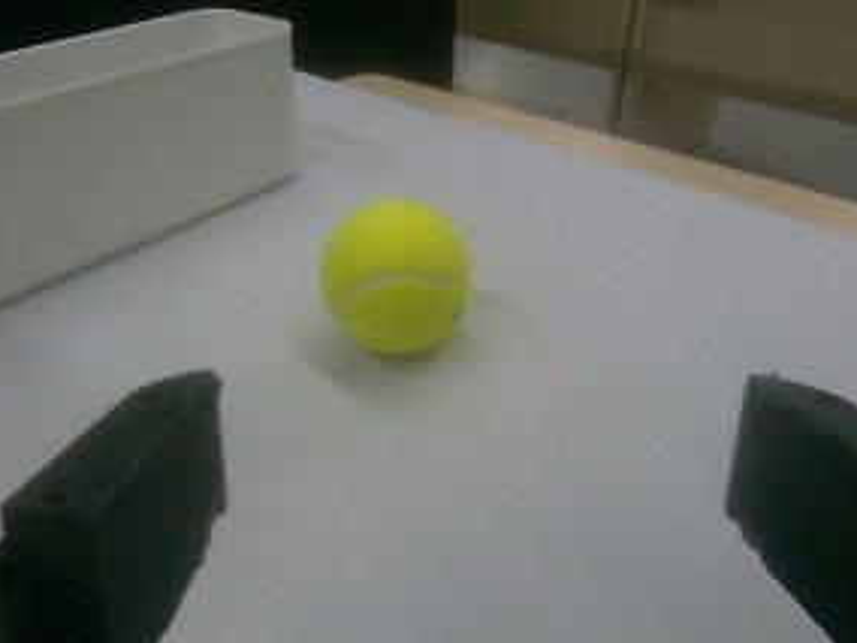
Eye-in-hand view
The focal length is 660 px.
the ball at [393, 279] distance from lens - 262mm
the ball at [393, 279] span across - 62mm
